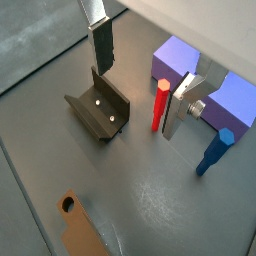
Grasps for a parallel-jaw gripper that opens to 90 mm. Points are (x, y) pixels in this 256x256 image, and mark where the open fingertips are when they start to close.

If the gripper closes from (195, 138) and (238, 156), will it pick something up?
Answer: Yes

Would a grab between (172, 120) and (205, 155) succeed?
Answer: No

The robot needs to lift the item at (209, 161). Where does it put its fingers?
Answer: [[204, 137], [228, 163]]

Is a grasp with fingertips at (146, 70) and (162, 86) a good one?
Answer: No

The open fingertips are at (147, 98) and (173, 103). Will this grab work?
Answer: Yes

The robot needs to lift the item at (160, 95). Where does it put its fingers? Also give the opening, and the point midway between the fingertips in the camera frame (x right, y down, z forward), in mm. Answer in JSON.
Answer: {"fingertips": [[149, 97], [171, 104]], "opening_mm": 42, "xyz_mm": [66, -38, 292]}

